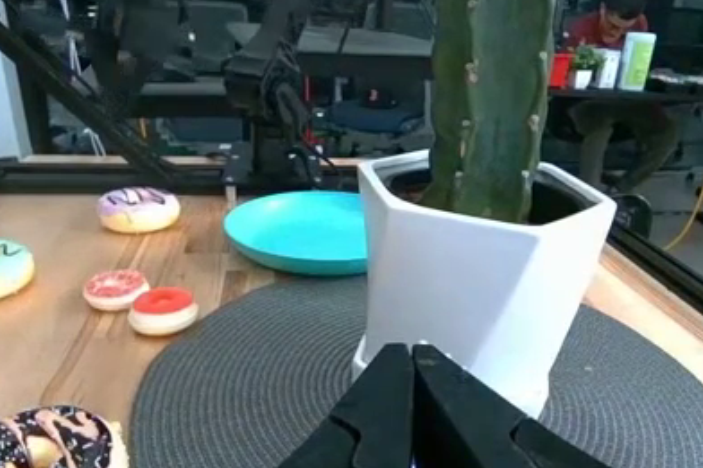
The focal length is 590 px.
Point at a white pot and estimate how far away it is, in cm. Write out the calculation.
Location: (479, 282)
Endpoints: (368, 253), (582, 299)
Span in the image = sqrt((582 - 368)**2 + (299 - 253)**2) = 219 px
Actual span ~ 11.9 cm
Distance = focal length * actual span / span in the image = 590 * 11.9 / 219 = 32.1 cm
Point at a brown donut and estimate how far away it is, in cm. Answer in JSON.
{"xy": [49, 450], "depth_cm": 28.4}
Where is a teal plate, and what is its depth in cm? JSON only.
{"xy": [296, 230], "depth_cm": 61.3}
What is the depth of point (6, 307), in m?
0.462
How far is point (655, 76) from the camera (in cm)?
227.0
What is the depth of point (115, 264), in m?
0.545
